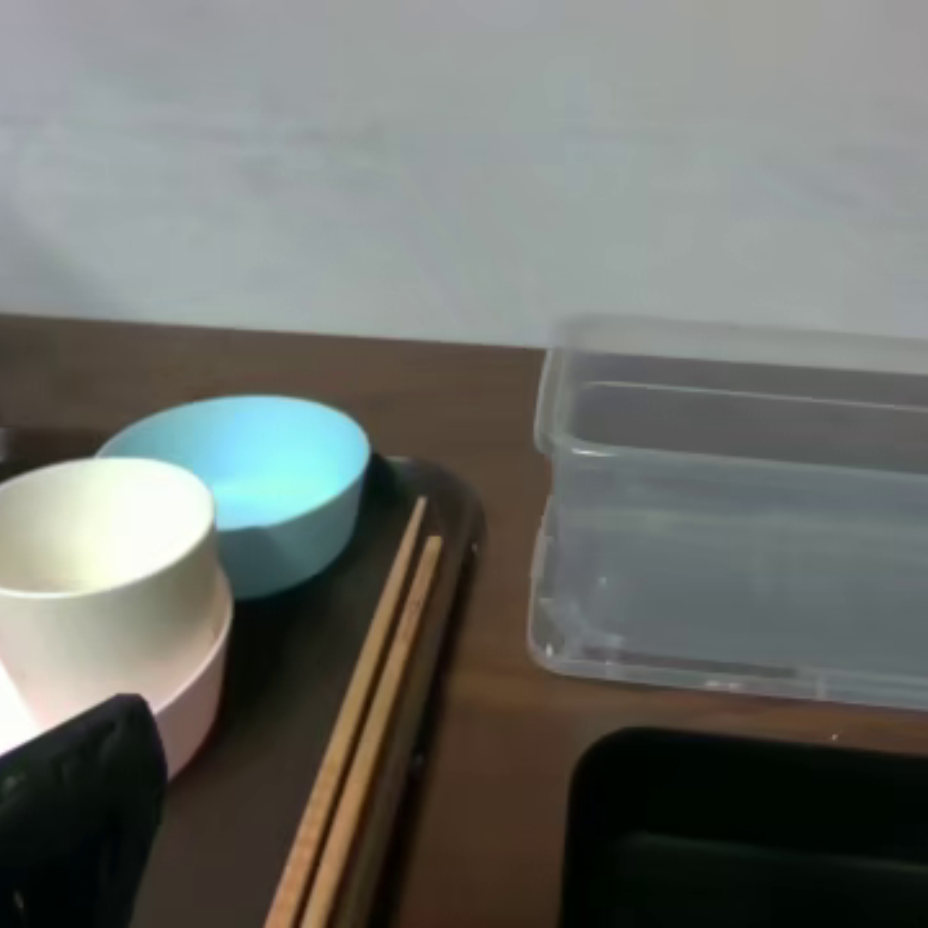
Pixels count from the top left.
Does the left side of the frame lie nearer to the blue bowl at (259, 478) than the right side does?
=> yes
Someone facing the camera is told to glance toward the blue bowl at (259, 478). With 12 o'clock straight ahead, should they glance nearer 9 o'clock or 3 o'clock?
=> 3 o'clock
